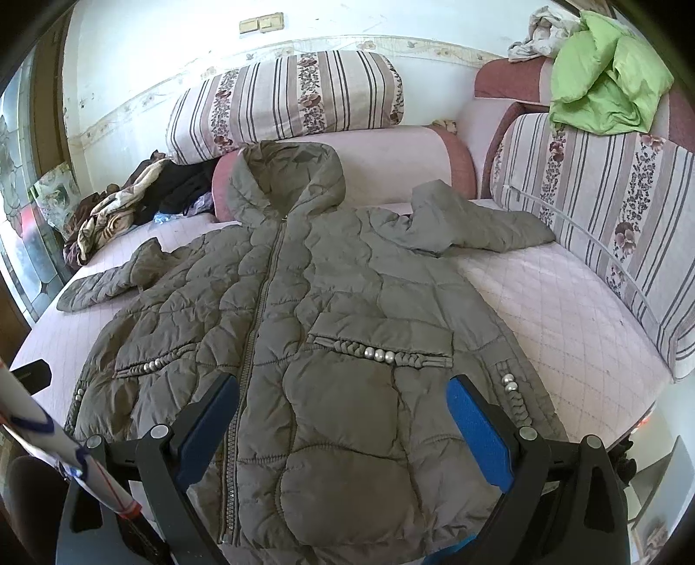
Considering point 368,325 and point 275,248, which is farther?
point 275,248

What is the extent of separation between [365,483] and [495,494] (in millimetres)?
91

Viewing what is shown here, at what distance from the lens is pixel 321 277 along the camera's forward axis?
1.178 ft

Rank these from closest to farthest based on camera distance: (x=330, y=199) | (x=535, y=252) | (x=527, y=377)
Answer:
(x=527, y=377)
(x=535, y=252)
(x=330, y=199)

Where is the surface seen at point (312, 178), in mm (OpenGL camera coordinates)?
(-80, 308, -621)

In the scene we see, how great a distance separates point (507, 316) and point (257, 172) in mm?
615

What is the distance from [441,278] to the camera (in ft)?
1.030

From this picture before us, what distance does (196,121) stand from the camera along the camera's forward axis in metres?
0.598

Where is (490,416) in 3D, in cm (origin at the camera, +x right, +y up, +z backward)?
(5.0, -4.0, -7.5)

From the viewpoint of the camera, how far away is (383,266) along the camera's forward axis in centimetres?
37.2

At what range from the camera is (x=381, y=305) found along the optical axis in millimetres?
297

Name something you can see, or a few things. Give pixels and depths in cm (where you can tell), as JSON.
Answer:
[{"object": "pink quilted bed", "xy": [557, 305], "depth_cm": 31.7}, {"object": "green cloth", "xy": [608, 74]}, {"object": "olive quilted hooded coat", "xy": [330, 314], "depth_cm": 28.7}]

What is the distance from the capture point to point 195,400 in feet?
0.647

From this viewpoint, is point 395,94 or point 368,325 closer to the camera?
point 368,325

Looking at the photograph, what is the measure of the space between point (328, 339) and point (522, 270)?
377mm

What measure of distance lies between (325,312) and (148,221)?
0.859 meters

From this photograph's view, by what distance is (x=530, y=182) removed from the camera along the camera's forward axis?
1.706ft

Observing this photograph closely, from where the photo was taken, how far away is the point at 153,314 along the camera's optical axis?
0.301m
